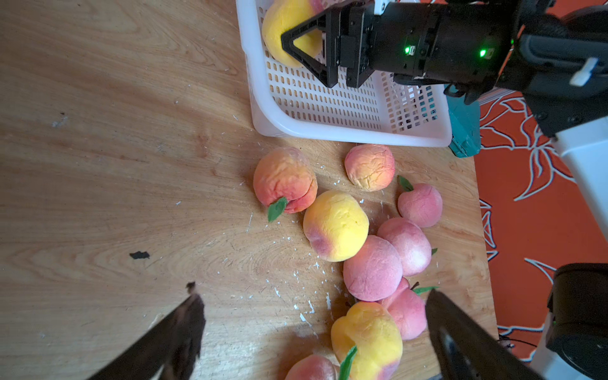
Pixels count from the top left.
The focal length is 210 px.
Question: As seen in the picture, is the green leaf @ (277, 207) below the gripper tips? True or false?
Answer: false

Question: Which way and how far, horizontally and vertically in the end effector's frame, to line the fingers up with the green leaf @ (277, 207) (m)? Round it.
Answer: left: 0.03 metres and down: 0.04 metres

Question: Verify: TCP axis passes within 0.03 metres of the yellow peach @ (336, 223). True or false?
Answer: false

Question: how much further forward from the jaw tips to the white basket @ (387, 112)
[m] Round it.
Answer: approx. 0.37 metres

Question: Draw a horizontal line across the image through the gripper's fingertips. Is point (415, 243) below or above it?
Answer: above

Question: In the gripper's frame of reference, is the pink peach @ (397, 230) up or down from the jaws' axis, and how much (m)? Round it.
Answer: down: 0.11 metres

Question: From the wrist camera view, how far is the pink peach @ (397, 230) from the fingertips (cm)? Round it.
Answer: approx. 25 centimetres

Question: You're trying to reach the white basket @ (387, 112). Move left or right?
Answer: right

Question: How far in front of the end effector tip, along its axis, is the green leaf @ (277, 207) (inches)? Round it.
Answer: approx. 5 inches

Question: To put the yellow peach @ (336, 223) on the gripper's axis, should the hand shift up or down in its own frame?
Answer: down

